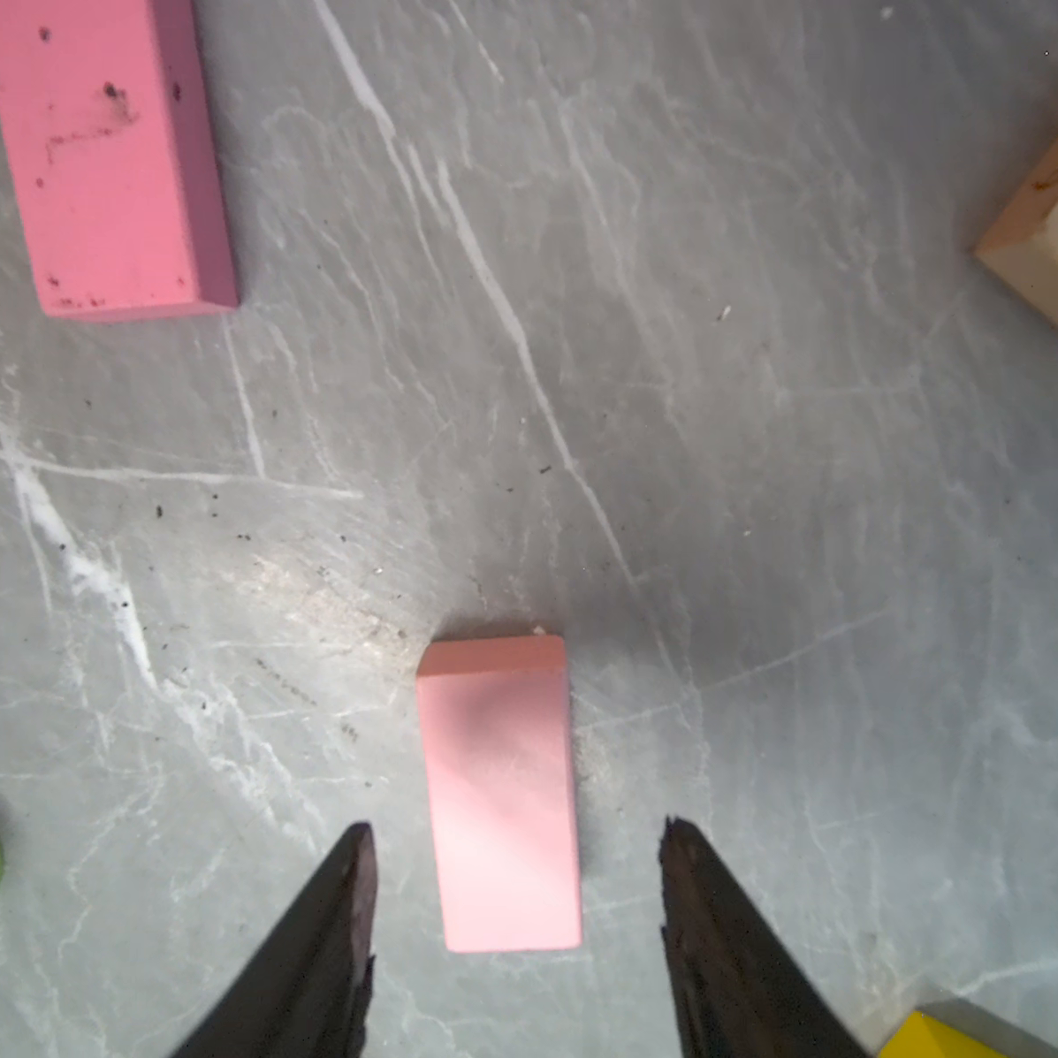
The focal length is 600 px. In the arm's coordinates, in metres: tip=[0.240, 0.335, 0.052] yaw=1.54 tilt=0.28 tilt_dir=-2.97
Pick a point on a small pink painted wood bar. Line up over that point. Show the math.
Small pink painted wood bar: at (499, 800)
Where the gripper would land: (520, 767)
Offset right in the image ~ -0.004 m
Offset up in the image ~ -0.006 m
Image right, in the arm's axes = (cos(yaw), sin(yaw)) = (cos(1.54), sin(1.54)) = (0.031, 1.000)
Image up, in the arm's axes = (-sin(yaw), cos(yaw)) = (-1.000, 0.031)
Move = offset right * image right + offset up * image up = -0.004 * (0.031, 1.000) + (-0.006) * (-1.000, 0.031) = (0.006, -0.004) m
Goal = tip + move = (0.240, 0.335) + (0.006, -0.004) = (0.246, 0.331) m
Length of the move = sqrt(0.006**2 + (-0.004)**2) = 0.007 m
Lined up already (within 0.02 m)? 0.007 < 0.02, so yes
